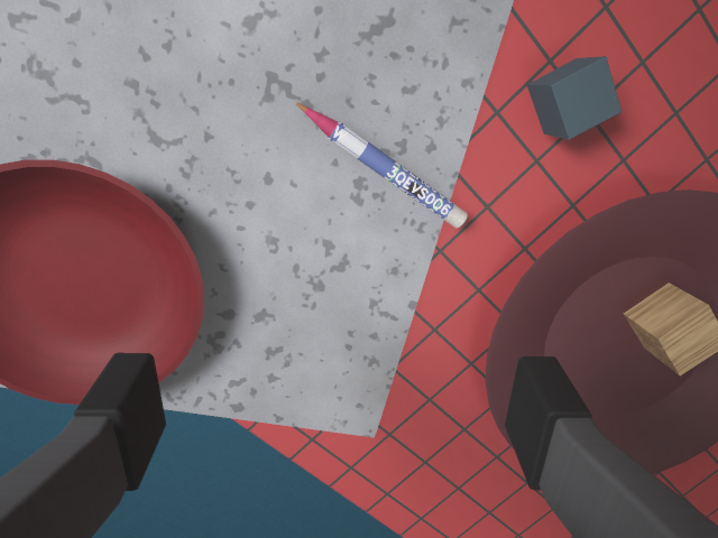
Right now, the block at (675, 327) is 0.207 m from the gripper tips.
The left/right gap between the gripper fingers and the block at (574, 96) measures 0.103 m to the right.
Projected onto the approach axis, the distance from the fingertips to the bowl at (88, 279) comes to 0.112 m.
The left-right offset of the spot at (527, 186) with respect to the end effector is 0.096 m to the right.
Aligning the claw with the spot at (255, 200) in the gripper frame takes 0.041 m to the left and 0.013 m up.
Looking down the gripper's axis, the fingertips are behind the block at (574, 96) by 0.118 m.
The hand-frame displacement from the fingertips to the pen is 0.023 m to the right, 0.028 m up and 0.124 m forward.
